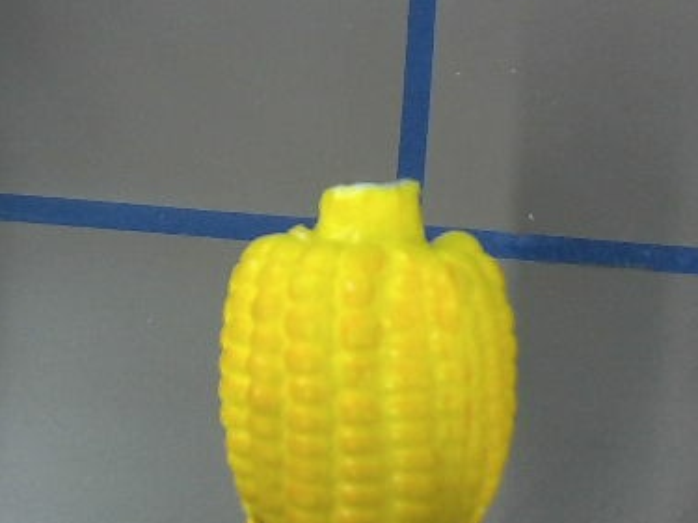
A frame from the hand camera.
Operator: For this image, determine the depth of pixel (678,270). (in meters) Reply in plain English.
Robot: The estimated depth of pixel (678,270) from the camera is 0.319 m.
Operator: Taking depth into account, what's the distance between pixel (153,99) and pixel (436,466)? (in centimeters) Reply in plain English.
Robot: The segment joining pixel (153,99) and pixel (436,466) has a length of 21.8 cm.
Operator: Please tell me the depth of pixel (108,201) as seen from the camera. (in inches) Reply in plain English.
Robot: The distance between the lens and pixel (108,201) is 12.1 in.
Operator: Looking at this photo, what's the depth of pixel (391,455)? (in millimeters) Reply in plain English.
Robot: In this image, the depth of pixel (391,455) is roughly 126 mm.
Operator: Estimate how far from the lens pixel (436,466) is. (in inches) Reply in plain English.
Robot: In this image, the depth of pixel (436,466) is roughly 5.1 in.
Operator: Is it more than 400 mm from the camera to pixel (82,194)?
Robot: no
